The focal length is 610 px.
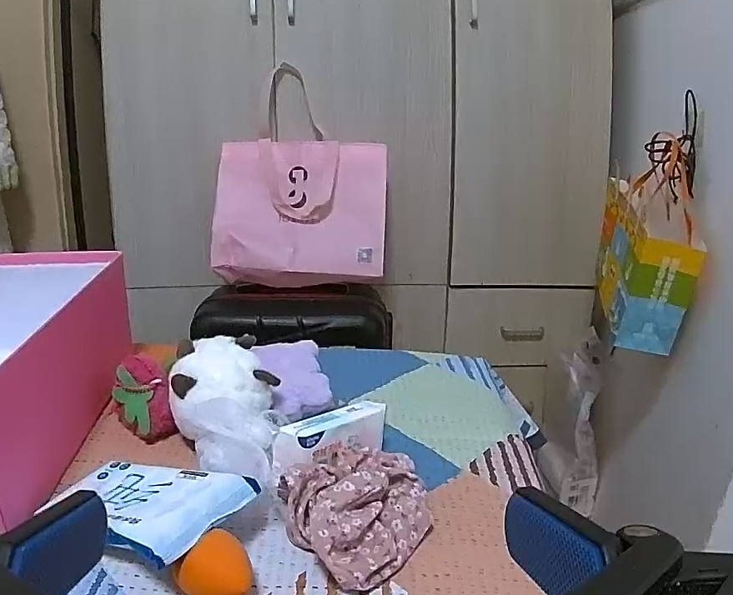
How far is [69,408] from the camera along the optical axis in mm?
407

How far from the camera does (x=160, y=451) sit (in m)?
0.433

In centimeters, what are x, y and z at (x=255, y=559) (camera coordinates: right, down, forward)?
(-6.2, 15.0, 32.9)

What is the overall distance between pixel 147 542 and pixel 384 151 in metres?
0.969

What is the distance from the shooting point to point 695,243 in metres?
0.864

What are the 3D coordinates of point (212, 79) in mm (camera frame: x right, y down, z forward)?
(-297, -440, 1161)

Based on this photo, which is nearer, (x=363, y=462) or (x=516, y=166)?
(x=363, y=462)

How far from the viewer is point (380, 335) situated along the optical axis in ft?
3.672

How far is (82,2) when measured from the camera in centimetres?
131.5

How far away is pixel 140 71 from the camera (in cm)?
114.3

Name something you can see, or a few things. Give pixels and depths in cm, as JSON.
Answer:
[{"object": "orange squishy ball", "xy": [214, 568], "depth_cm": 27.7}]

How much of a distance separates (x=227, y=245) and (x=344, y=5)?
1.744 ft

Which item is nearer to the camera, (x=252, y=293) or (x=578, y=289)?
(x=252, y=293)

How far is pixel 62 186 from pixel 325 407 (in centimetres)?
114.6

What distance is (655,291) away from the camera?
35.14 inches

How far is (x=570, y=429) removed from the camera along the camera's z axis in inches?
51.19

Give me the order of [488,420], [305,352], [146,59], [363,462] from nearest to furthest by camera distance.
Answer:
[363,462]
[488,420]
[305,352]
[146,59]

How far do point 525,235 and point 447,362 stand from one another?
0.774 meters
